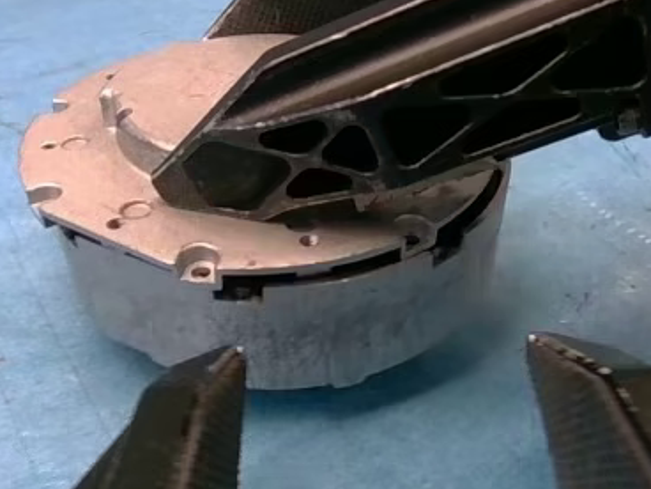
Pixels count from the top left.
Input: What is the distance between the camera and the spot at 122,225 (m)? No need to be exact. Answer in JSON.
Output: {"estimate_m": 0.12}
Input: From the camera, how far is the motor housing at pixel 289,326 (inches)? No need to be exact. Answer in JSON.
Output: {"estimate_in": 5}
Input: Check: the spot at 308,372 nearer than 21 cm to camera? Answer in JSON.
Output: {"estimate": true}
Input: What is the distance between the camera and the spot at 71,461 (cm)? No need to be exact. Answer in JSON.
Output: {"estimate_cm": 13}
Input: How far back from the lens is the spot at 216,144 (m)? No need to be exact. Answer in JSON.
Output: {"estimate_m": 0.11}
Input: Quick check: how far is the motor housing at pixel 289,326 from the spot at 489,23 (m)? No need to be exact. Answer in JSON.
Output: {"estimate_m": 0.06}
